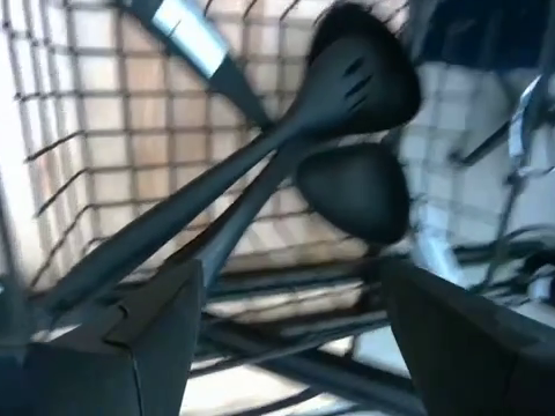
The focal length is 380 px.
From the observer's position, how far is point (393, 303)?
10.0 centimetres

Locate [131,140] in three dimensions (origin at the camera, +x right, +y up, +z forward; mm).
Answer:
(-102, 47, 257)

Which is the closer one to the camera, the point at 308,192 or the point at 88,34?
the point at 88,34

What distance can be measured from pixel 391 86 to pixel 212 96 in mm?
128

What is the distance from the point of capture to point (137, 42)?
242mm

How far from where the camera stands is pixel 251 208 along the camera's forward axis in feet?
0.684

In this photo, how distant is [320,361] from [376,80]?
0.620ft

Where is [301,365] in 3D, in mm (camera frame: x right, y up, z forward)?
(13, -90, 213)

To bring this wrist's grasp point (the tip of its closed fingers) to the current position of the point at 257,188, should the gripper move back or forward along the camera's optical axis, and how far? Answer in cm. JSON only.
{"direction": "forward", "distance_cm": 10.5}

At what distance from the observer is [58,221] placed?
254 mm

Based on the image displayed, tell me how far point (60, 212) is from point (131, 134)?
0.238 feet

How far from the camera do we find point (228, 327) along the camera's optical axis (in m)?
0.230

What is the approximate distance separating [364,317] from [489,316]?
0.306 metres

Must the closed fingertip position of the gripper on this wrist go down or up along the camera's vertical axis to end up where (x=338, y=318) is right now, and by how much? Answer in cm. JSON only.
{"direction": "down", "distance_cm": 8.5}

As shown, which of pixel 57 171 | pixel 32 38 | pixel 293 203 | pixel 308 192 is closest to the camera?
pixel 32 38

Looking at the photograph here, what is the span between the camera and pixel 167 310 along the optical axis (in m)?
0.073

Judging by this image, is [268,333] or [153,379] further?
[268,333]

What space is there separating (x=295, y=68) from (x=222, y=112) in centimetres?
6.8

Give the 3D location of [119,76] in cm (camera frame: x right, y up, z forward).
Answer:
(-10.4, 8.7, 24.3)

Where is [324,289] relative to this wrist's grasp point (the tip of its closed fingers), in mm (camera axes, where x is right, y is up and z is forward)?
(37, -55, 238)

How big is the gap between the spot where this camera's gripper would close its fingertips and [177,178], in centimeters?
19.2

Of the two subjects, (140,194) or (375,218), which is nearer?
(140,194)

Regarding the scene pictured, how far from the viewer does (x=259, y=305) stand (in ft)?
1.078

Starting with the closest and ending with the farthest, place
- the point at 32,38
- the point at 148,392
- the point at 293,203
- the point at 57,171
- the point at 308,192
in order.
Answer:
the point at 148,392 < the point at 32,38 < the point at 57,171 < the point at 308,192 < the point at 293,203

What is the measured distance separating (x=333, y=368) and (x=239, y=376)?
0.166m

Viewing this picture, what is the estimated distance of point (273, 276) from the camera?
1.057 feet

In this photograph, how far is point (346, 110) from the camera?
0.258 metres
